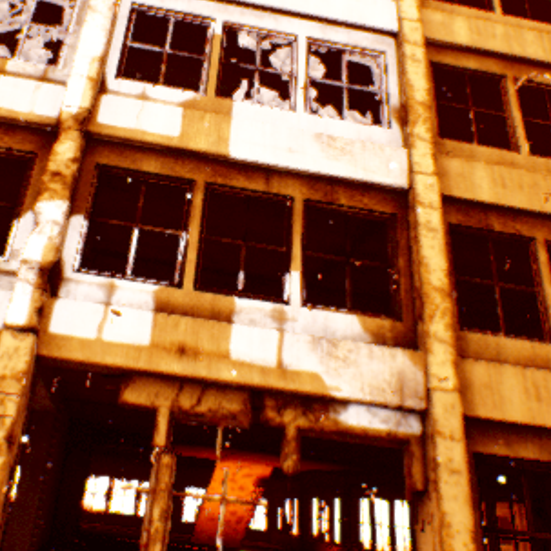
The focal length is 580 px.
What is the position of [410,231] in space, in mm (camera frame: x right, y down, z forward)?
(1821, -661, 8400)

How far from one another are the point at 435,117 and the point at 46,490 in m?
9.62

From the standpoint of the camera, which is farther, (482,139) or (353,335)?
(482,139)

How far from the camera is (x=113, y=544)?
59.6 ft

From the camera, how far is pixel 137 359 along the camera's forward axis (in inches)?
263

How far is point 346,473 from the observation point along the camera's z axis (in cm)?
2161

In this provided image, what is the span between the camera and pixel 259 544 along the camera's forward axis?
25846mm

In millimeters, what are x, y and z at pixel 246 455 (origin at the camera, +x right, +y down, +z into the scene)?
(-1029, 5402, 18910)

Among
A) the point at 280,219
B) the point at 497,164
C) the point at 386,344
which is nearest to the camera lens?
the point at 386,344

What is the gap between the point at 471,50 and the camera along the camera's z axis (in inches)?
393

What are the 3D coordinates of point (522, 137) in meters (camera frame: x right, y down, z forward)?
(3.88, -2.26, 9.64)

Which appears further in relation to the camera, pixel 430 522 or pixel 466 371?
pixel 466 371

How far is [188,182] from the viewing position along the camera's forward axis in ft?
25.6

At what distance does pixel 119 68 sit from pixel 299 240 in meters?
3.67

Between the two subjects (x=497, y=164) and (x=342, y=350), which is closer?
(x=342, y=350)

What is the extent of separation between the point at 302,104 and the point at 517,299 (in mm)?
7196

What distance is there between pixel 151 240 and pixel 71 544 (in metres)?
8.24

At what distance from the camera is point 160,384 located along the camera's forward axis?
6799mm

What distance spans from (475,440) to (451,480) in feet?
2.30

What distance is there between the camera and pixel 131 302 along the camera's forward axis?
6.99m

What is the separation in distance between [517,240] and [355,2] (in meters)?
4.62

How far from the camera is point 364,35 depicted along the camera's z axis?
31.3 feet

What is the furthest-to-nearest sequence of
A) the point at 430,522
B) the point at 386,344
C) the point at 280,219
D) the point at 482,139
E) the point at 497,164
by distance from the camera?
the point at 482,139 → the point at 280,219 → the point at 497,164 → the point at 386,344 → the point at 430,522
